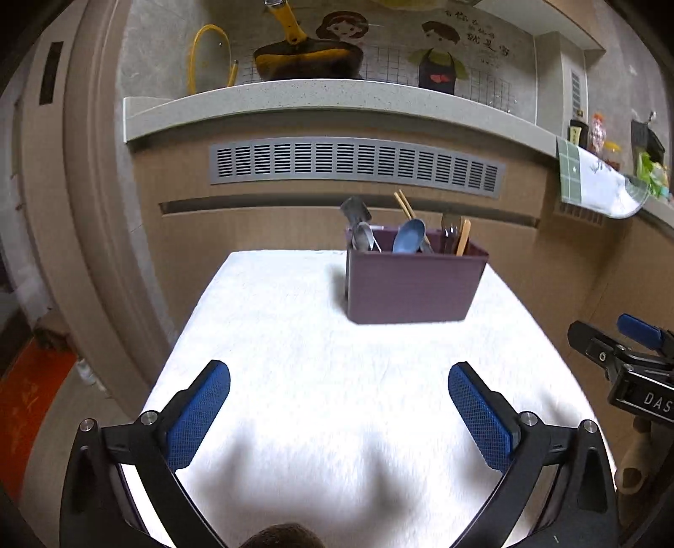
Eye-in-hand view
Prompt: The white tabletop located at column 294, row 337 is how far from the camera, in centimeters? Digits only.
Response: 31.4

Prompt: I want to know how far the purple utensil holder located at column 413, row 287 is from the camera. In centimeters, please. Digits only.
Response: 31.2

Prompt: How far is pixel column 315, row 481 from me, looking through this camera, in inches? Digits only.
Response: 6.6

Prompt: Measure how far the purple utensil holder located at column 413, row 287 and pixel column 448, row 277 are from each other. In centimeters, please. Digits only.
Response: 4.8

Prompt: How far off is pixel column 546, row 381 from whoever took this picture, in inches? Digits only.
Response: 9.5

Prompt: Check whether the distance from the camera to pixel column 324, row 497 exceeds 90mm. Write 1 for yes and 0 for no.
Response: 1

